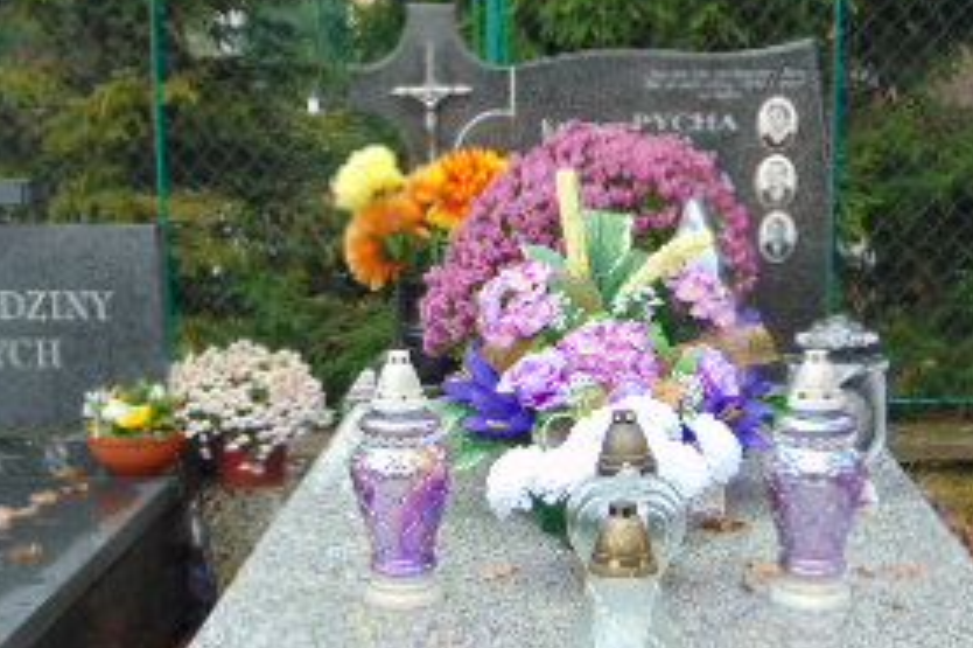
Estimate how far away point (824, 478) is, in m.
1.971
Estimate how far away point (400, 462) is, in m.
1.992
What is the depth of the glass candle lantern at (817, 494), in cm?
203.4
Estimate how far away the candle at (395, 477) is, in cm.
205.7
